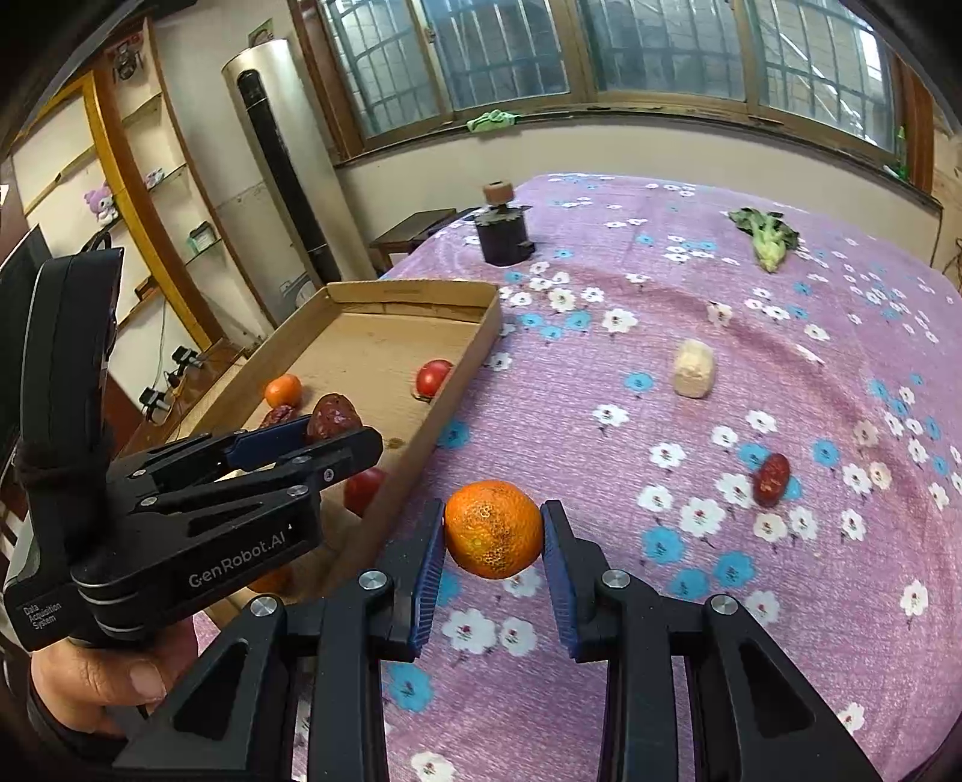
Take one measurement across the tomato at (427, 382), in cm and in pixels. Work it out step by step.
Physical span ~ 2.9 cm
Edge pixels: (419, 396), (441, 359)
Span in pixels = sqrt((441 - 419)**2 + (396 - 359)**2) = 43 px
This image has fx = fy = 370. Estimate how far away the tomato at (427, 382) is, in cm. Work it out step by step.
Distance from the camera = focal length * physical span / span in pixels = 370 * 2.9 / 43 = 25.0 cm
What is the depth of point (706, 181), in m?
0.900
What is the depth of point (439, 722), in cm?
12.4
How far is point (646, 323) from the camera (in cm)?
26.2
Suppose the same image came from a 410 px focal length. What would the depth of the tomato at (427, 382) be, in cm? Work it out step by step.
Distance from the camera = focal length * physical span / span in pixels = 410 * 2.9 / 43 = 27.7 cm
